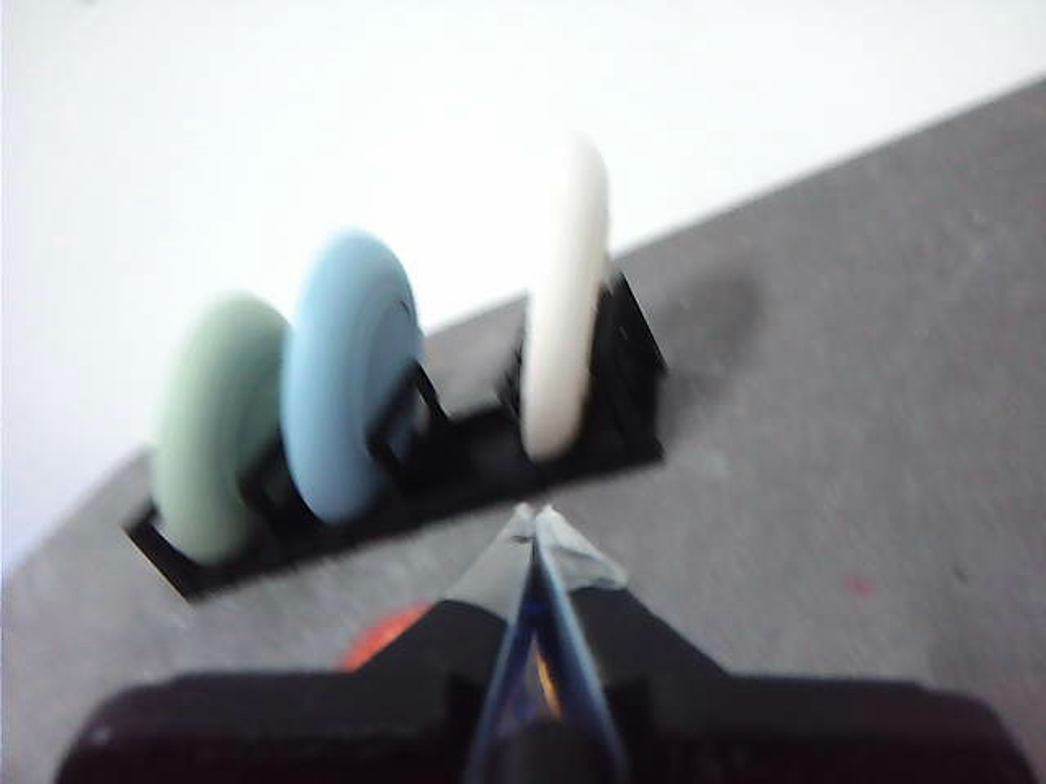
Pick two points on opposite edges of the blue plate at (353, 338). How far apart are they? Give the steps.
Physical size ≈ 17.6 cm
Edge pixels: (307, 506), (382, 245)
Size in the image = sqrt((382 - 307)^2 + (506 - 245)^2) = 272 px
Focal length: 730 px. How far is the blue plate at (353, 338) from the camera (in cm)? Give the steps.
Distance = focal length * physical size / size in the image = 730 * 17.6 / 272 = 47.2 cm
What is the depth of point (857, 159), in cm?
70.1
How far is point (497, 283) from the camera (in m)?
0.838
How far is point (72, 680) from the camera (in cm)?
56.0
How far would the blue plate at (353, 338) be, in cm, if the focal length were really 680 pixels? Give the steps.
Distance = focal length * physical size / size in the image = 680 * 17.6 / 272 = 44.0 cm
